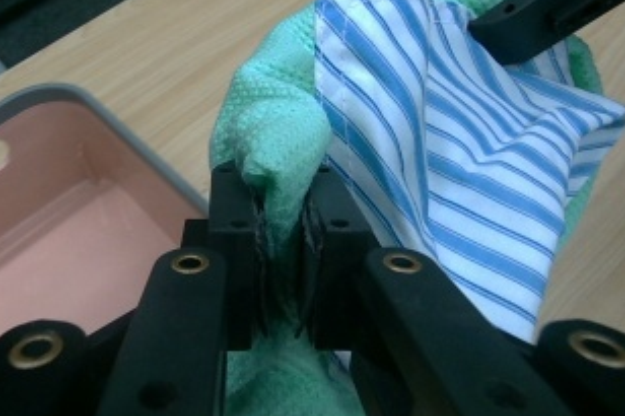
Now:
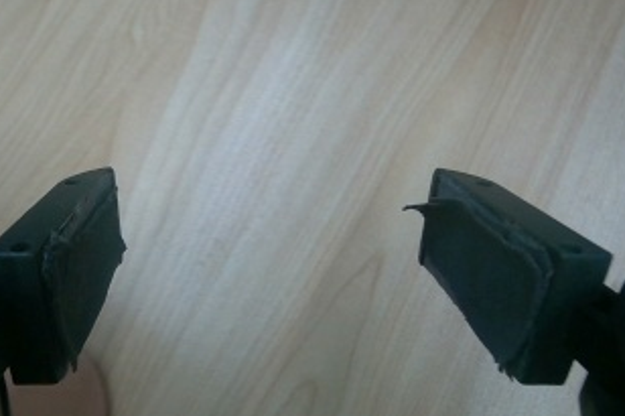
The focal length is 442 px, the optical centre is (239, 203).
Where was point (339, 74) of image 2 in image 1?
hidden
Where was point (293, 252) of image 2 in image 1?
hidden
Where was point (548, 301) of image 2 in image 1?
on the gripper
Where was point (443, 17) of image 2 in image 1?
[602, 238]
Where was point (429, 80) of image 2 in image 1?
[588, 280]
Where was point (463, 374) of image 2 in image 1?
out of view
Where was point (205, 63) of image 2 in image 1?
hidden
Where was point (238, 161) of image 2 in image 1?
hidden
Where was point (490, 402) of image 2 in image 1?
out of view
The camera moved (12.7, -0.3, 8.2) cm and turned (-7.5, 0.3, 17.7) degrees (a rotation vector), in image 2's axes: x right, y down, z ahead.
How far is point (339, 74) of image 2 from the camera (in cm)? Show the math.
In image 1: hidden, so can't triangulate
Depth by eye ≈ 18.8 cm
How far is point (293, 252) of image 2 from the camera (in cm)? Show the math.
In image 1: hidden, so can't triangulate
Depth by eye ≈ 16.5 cm
